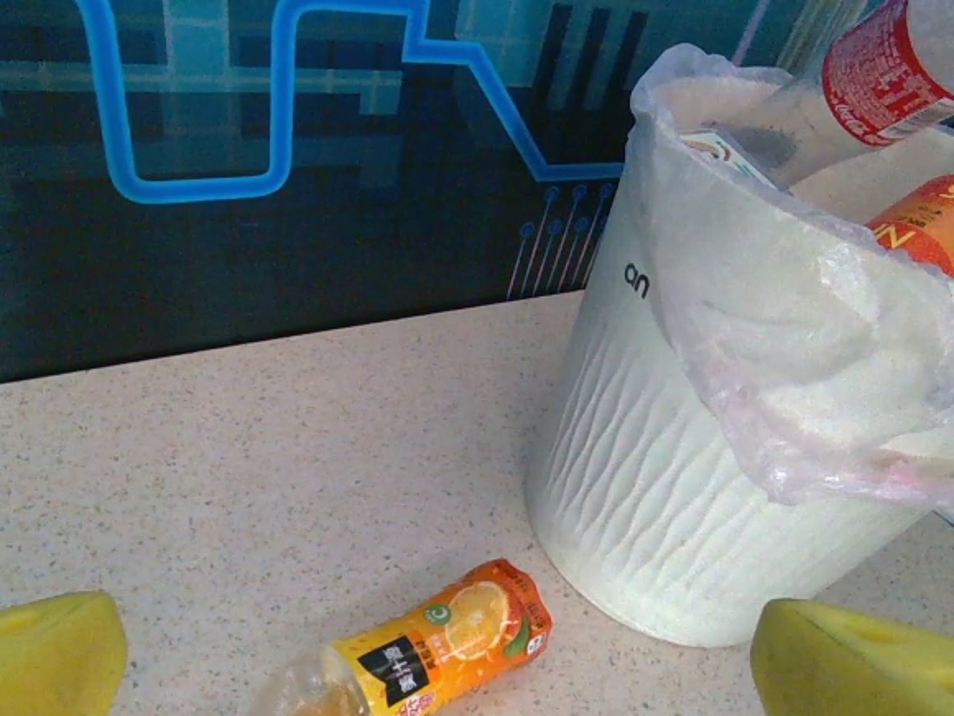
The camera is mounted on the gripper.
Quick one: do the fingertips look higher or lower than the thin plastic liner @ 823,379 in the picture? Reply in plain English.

In the picture, the fingertips appear lower than the thin plastic liner @ 823,379.

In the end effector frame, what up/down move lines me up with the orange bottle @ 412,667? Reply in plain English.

0.209 meters down.

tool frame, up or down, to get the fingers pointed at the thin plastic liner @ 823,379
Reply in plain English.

It's down.

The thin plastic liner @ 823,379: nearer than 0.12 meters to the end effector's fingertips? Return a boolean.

false

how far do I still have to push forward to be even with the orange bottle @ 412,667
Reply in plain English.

The orange bottle @ 412,667: 0.167 meters.

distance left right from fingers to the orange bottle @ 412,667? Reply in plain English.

From here, 0.013 meters left.

